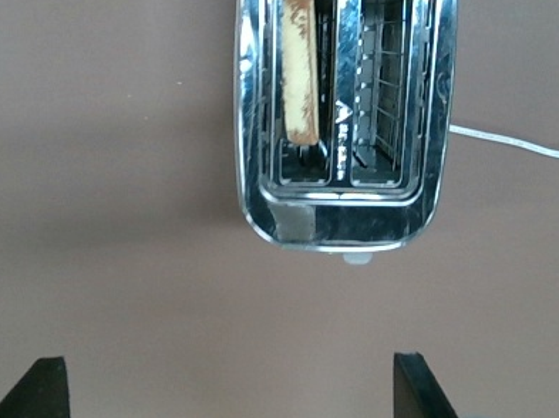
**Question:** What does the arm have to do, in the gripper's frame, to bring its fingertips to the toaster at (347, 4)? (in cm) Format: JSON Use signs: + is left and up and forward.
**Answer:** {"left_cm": -6.8, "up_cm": 14.4, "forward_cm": 23.4}

